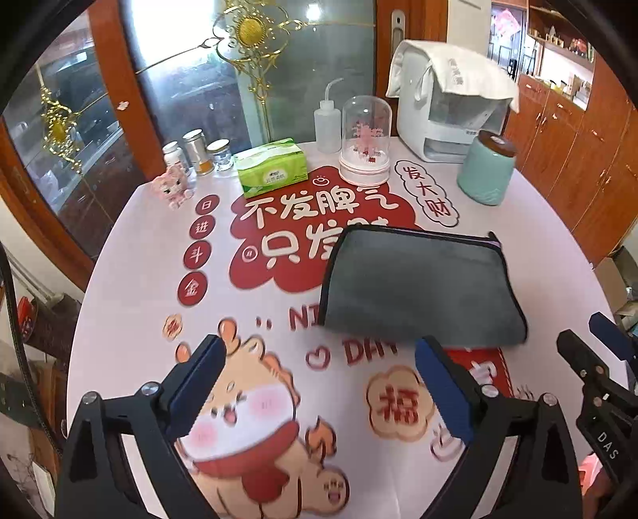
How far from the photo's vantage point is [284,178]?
0.450 m

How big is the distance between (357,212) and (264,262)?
0.181 meters

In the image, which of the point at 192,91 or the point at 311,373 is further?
the point at 192,91

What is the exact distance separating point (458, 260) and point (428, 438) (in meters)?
0.259

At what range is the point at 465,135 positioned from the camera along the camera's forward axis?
0.417 metres

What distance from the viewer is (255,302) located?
32.8 centimetres

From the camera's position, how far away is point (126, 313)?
32.4 cm

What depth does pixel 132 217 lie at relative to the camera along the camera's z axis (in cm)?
47.5

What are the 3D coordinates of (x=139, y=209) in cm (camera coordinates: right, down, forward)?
(-44.8, -15.4, 48.8)

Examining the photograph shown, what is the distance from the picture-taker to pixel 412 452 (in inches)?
8.01

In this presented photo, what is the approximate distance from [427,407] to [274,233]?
1.114ft

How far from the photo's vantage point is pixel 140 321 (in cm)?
31.5

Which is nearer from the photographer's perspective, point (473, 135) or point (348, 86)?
point (473, 135)

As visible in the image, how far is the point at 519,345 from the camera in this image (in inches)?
9.91

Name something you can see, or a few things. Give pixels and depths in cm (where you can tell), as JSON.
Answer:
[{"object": "towel", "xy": [419, 288], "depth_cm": 31.3}, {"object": "round table", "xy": [132, 256], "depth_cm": 39.9}, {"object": "green tissue pack", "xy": [273, 168], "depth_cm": 42.6}, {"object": "glass dome", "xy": [365, 140]}, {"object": "teal jar", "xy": [485, 168], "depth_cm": 36.1}, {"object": "white appliance", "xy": [447, 100], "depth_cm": 37.9}]

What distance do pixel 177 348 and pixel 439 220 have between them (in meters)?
0.471

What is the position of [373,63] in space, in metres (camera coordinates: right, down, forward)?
(0.144, -0.530, 0.448)

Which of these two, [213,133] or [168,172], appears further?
[213,133]
